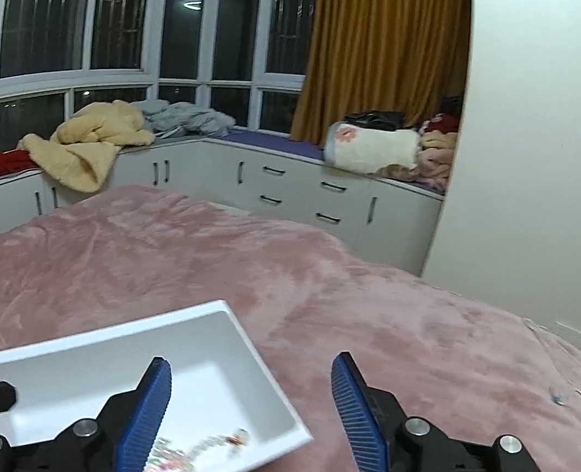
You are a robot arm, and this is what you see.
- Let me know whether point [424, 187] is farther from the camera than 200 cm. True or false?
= False
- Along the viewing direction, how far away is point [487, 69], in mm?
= 894
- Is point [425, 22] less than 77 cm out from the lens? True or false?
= False
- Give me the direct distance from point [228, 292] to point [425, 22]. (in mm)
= 1899
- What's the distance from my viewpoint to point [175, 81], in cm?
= 234.9
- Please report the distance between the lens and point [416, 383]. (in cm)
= 45.2
